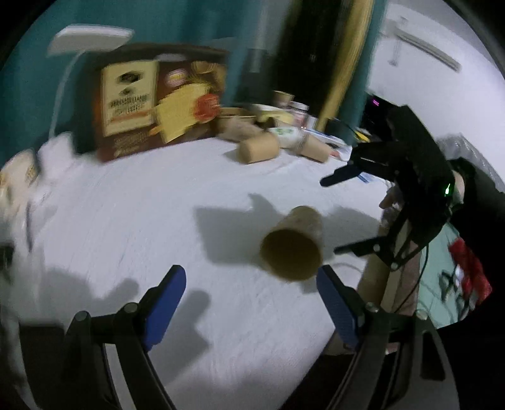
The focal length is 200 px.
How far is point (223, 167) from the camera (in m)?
0.390
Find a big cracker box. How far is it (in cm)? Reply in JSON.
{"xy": [157, 94], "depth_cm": 32.0}
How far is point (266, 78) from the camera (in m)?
1.135
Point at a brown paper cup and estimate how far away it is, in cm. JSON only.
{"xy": [262, 147], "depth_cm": 40.4}
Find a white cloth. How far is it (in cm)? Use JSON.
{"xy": [244, 336], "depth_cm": 16.1}
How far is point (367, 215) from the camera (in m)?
0.373
